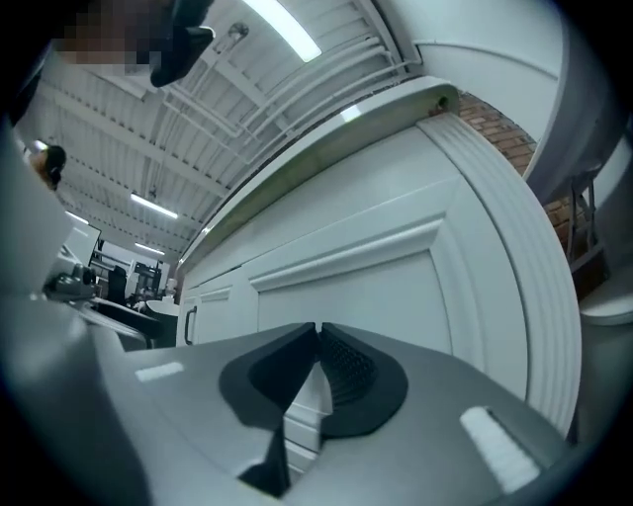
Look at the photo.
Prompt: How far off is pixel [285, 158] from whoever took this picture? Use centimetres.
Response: 18.0 cm

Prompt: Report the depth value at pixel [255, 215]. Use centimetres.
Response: 24.6 cm

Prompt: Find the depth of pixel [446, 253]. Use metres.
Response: 0.071 m

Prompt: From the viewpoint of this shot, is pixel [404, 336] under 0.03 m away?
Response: No

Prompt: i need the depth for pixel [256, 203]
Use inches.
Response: 9.0 in

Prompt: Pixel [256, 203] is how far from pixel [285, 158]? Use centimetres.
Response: 8.7 cm

